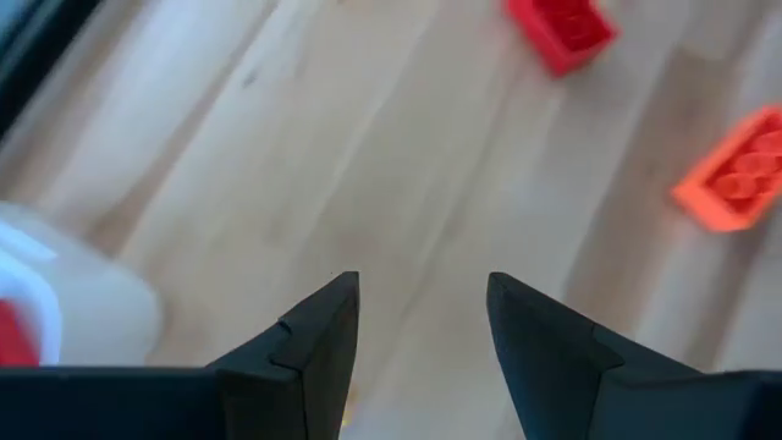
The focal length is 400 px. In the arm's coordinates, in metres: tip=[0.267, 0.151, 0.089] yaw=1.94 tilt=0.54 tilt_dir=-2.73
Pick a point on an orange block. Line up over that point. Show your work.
Orange block: pixel (728, 188)
Spot straight below the gripper: (420, 295)
Error right in the image ~ 0.157 m
Error up in the image ~ 0.052 m
Image right, in the arm's axes = (cos(yaw), sin(yaw)) = (cos(1.94), sin(1.94)) = (-0.361, 0.933)
Image up, in the arm's axes = (-sin(yaw), cos(yaw)) = (-0.933, -0.361)
Move = error right * image right + error up * image up = 0.157 * (-0.361, 0.933) + 0.052 * (-0.933, -0.361) = (-0.105, 0.128) m
Goal = tip + move = (0.267, 0.151) + (-0.105, 0.128) = (0.162, 0.279) m
Length of the move = sqrt((-0.105)**2 + 0.128**2) = 0.166 m
Lined up already (within 0.02 m)? 0.166 >= 0.02, so no
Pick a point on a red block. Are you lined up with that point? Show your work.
Red block: pixel (568, 31)
Spot straight below the gripper: (420, 295)
Error right in the image ~ 0.082 m
Error up in the image ~ 0.141 m
Image right, in the arm's axes = (cos(yaw), sin(yaw)) = (cos(1.94), sin(1.94)) = (-0.361, 0.933)
Image up, in the arm's axes = (-sin(yaw), cos(yaw)) = (-0.933, -0.361)
Move = error right * image right + error up * image up = 0.082 * (-0.361, 0.933) + 0.141 * (-0.933, -0.361) = (-0.161, 0.026) m
Goal = tip + move = (0.267, 0.151) + (-0.161, 0.026) = (0.106, 0.177) m
Length of the move = sqrt((-0.161)**2 + 0.026**2) = 0.163 m
Lined up (within 0.02 m)? 0.163 >= 0.02, so no
